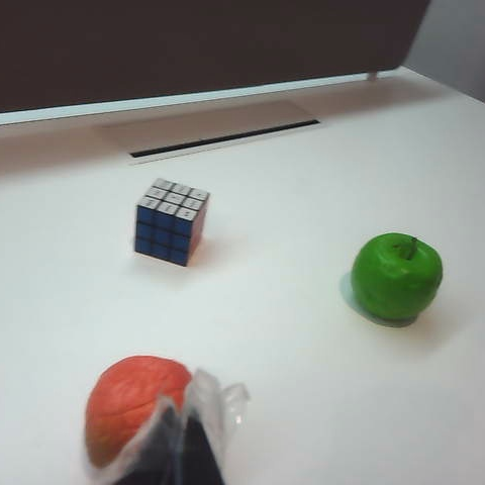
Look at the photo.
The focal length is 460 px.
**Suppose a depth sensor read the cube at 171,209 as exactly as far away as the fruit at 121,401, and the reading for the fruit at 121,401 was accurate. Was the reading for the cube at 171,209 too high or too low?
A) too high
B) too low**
B) too low

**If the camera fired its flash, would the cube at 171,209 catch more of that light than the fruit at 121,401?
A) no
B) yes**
A) no

